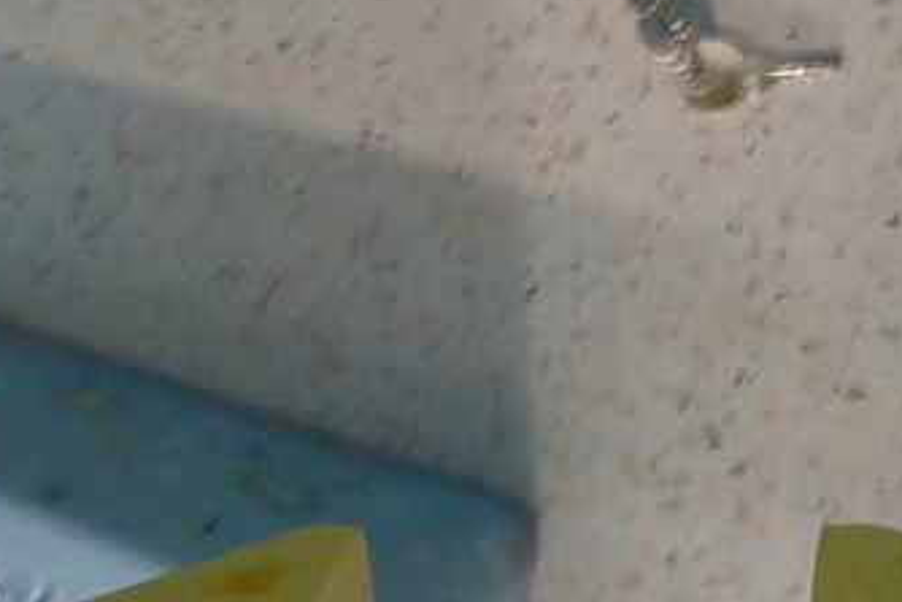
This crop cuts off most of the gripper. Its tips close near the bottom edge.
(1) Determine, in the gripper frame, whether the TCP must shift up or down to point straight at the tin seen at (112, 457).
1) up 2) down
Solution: 2)
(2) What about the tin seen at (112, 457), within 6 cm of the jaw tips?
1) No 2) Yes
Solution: 1)
